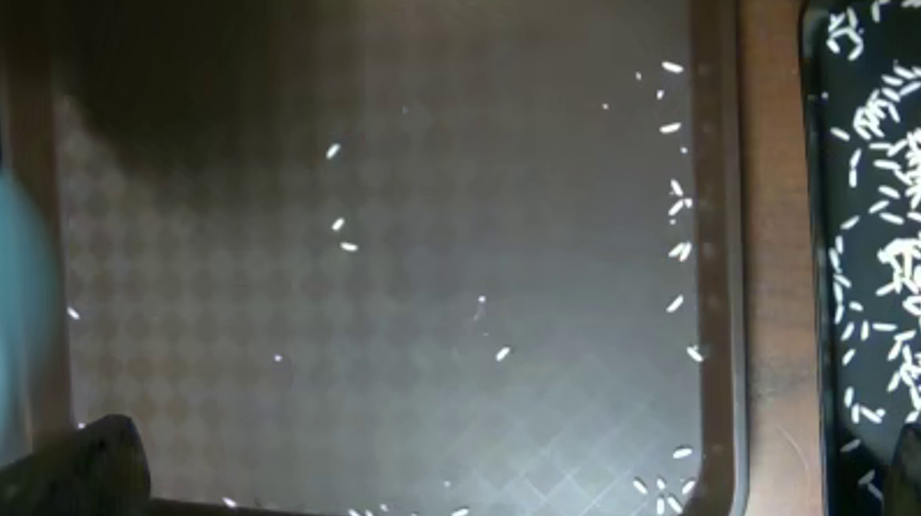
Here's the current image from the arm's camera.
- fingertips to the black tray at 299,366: 22.0cm.
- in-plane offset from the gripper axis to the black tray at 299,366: 8.3cm left, 10.8cm down.
